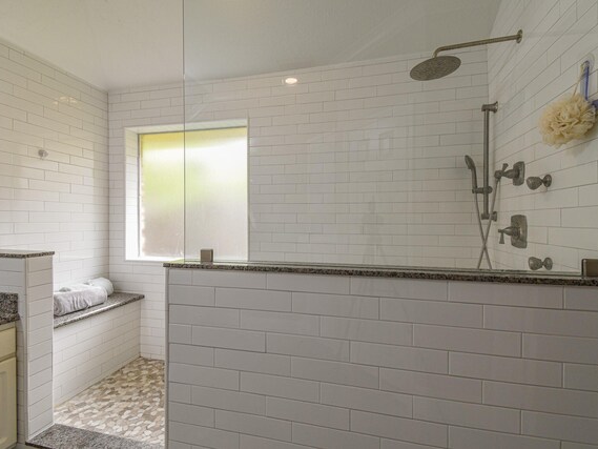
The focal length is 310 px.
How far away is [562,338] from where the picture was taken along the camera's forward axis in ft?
2.97

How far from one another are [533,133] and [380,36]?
3.13 feet

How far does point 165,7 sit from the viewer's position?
5.80 ft

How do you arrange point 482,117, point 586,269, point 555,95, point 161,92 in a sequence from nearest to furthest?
1. point 586,269
2. point 555,95
3. point 482,117
4. point 161,92

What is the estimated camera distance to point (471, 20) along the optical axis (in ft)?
4.99

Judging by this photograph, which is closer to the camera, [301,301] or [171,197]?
[301,301]

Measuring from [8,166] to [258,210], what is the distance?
175cm

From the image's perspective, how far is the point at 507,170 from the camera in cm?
149

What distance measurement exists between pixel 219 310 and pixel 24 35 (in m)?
2.28

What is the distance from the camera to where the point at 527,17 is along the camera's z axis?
4.47ft

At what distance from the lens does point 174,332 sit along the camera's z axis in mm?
1234

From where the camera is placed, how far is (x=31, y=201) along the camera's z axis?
2.20 meters

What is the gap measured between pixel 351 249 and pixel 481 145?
2.91 feet

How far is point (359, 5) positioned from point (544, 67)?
0.93 metres

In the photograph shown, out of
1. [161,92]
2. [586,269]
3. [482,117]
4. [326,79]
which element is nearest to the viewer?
[586,269]

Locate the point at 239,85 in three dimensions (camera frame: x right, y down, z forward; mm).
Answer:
(-407, -940, 2109)

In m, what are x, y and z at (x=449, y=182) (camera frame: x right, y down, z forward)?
(0.77, -0.22, 1.61)

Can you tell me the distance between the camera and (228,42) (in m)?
1.86

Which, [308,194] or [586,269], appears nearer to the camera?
[586,269]

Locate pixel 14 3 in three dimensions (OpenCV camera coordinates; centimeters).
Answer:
(-158, -122, 170)

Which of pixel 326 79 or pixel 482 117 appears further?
pixel 326 79

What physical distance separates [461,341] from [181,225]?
2.45 meters

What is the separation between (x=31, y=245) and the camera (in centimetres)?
219
